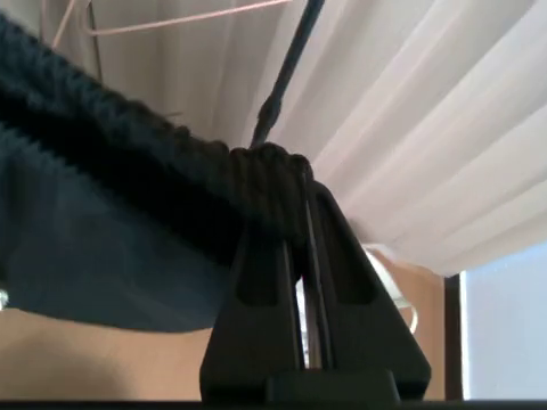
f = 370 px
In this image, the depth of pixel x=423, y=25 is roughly 685 millimeters.
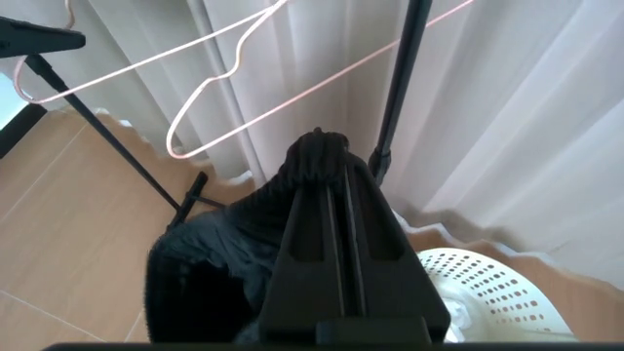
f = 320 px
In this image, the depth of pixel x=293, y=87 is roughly 766 millimeters.
